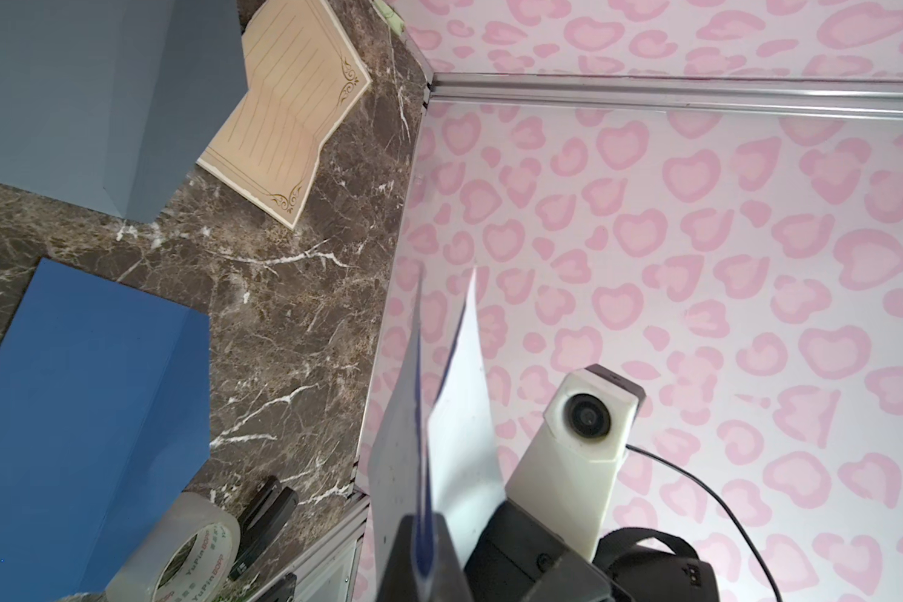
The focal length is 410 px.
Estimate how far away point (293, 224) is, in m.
0.437
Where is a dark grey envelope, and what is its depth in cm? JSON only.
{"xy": [80, 83], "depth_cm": 24.8}
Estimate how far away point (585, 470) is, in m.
0.187
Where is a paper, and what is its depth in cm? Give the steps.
Position in the image: (306, 68)
Edge pixels: (236, 190), (331, 10)
Span in pixels = √((331 − 236)² + (190 − 10)²) = 204 px
Real span ≈ 18.3 cm
Distance from the camera = focal length × real span / span in pixels = 410 × 18.3 / 204 = 36.8 cm
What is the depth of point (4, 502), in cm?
25.8
